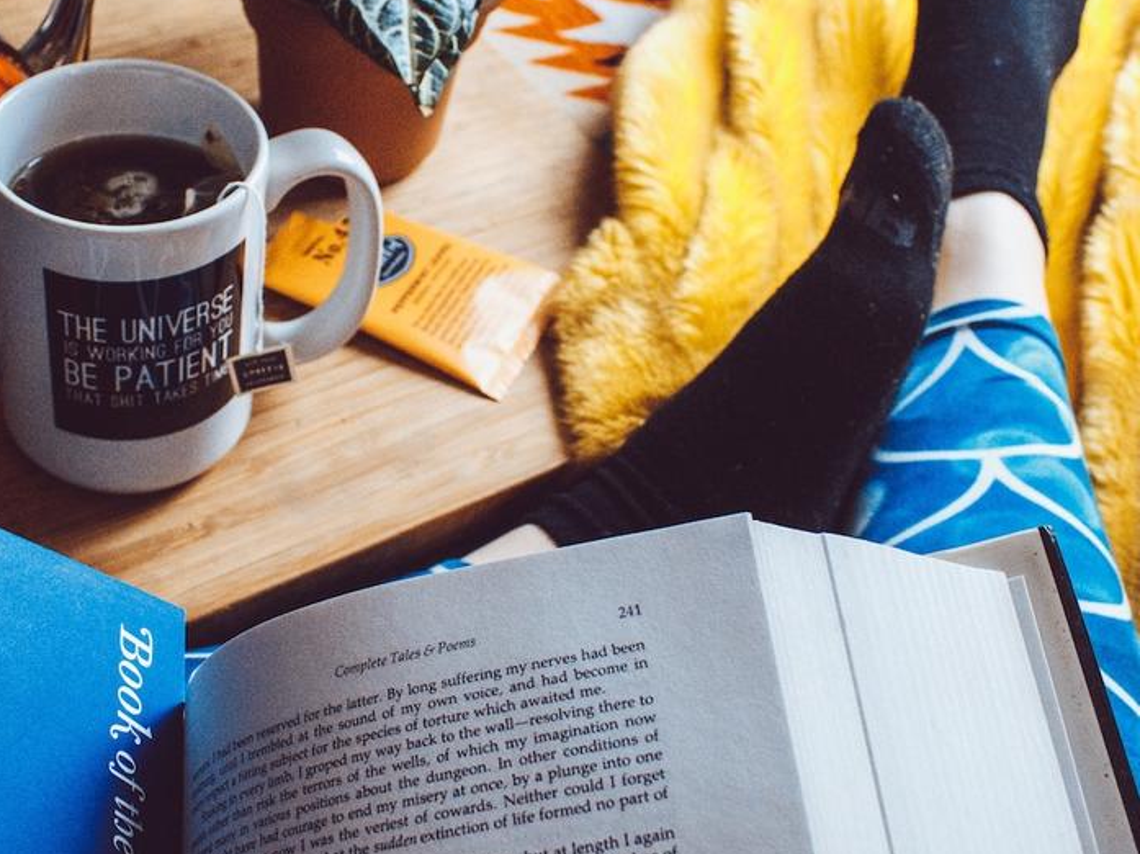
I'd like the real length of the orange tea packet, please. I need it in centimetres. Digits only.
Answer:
9.9
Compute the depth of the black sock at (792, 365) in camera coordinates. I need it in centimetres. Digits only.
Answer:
72.2
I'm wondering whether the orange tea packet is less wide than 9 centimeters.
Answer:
Yep
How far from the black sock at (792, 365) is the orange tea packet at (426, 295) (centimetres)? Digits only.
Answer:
13.8
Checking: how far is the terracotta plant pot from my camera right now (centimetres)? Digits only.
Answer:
66.9
